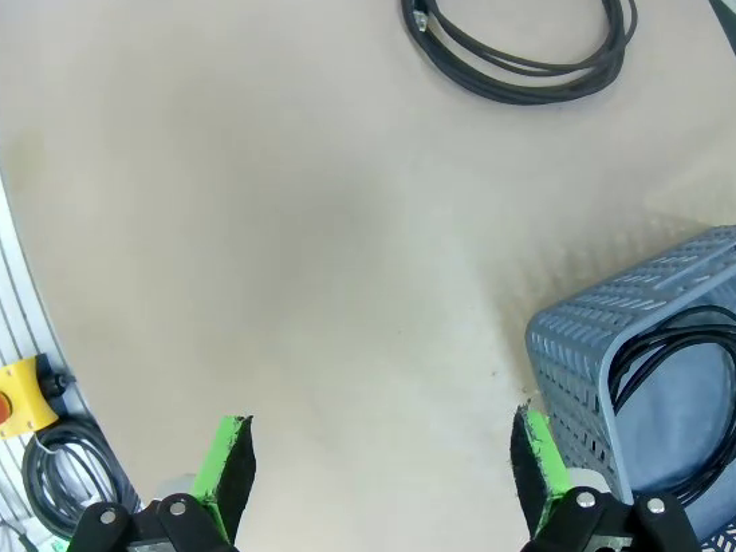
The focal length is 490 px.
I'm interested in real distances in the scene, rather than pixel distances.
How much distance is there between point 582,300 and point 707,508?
0.259 metres

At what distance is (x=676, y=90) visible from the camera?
30.5 cm

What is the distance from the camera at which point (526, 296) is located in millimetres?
311

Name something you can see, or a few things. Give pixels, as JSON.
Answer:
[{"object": "coiled cable", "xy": [689, 371]}]

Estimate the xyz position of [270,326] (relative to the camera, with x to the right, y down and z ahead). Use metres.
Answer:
(-0.063, 0.032, 0.307)

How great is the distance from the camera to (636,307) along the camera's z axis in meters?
0.219

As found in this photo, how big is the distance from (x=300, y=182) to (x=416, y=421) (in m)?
0.174

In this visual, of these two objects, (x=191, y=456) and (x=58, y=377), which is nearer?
(x=191, y=456)

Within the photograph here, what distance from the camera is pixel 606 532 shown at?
8.0 centimetres

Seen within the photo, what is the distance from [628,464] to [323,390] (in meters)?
0.240

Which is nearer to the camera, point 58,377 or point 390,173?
point 390,173

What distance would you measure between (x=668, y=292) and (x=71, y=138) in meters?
0.392

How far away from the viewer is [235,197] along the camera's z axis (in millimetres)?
302

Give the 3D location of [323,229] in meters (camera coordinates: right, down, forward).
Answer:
(-0.028, -0.029, 0.305)

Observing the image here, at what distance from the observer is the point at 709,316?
0.311 m

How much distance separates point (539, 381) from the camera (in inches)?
12.07

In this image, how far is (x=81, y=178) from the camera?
29.8cm
